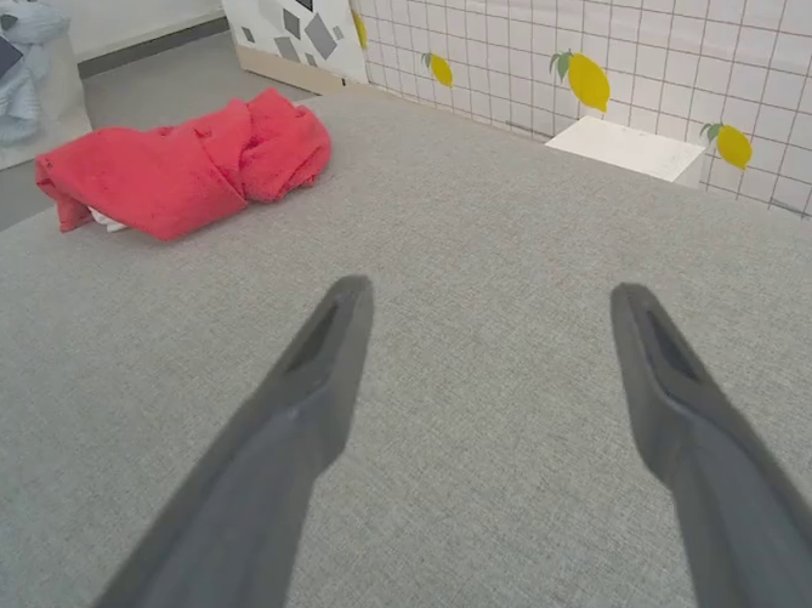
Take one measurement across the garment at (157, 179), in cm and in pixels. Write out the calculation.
Actual size ≈ 20.4 cm
Edges: (56, 203), (329, 139)
Apparent size = √((329 - 56)² + (203 - 139)²) = 280 px
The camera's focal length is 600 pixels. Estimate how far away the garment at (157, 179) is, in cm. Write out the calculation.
Distance = focal length × actual size / apparent size = 600 × 20.4 / 280 = 43.7 cm
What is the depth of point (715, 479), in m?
0.072
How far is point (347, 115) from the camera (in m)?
0.589
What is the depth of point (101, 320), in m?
0.361
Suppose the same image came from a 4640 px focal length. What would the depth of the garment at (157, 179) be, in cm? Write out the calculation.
Distance = focal length × actual size / apparent size = 4640 × 20.4 / 280 = 338.1 cm
